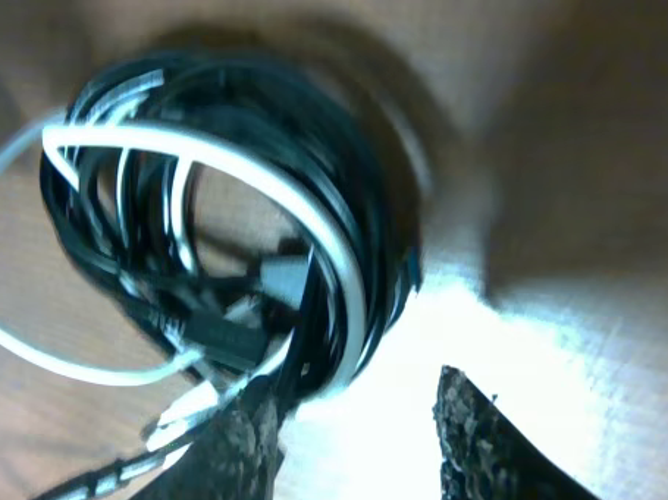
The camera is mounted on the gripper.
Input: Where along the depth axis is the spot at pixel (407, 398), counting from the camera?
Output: 13 cm
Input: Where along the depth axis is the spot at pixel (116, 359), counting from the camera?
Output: 18 cm
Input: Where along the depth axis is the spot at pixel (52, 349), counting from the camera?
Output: 19 cm
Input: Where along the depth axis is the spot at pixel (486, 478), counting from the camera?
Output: 6 cm
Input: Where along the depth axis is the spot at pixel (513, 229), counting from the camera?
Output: 10 cm
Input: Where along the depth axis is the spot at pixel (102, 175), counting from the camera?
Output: 14 cm
